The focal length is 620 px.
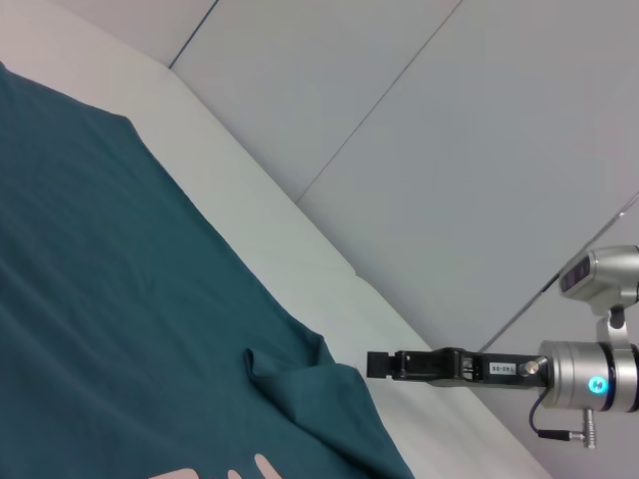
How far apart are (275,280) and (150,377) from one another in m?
0.293

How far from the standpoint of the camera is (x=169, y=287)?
1.522 ft

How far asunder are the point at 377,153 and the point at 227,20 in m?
0.394

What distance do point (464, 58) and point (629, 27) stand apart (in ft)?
0.700

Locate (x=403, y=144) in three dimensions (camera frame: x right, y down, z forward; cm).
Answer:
(12.8, -14.5, 94.8)

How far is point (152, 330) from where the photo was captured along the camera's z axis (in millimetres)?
401

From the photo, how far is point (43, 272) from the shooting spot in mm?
370

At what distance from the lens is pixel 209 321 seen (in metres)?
0.465

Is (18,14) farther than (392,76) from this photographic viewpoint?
No

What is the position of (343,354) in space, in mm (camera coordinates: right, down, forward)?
(24, 114, 612)

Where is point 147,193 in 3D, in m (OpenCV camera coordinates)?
(-0.161, -0.043, 0.583)

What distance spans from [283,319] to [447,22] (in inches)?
22.98

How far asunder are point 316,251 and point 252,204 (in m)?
0.113

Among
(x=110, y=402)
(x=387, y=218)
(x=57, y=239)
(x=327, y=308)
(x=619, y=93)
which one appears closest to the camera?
(x=110, y=402)

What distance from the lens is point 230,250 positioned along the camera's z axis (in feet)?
1.992

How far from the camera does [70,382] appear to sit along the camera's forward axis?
0.308m

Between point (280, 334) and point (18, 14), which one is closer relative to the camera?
point (280, 334)

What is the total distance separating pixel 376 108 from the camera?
38.45 inches

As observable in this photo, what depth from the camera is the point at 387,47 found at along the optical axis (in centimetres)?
97.3

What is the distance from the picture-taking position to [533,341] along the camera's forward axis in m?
0.832

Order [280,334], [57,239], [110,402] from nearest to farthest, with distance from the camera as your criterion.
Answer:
[110,402] < [57,239] < [280,334]

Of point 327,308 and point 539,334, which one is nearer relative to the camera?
point 327,308

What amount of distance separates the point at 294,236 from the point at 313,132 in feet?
0.826
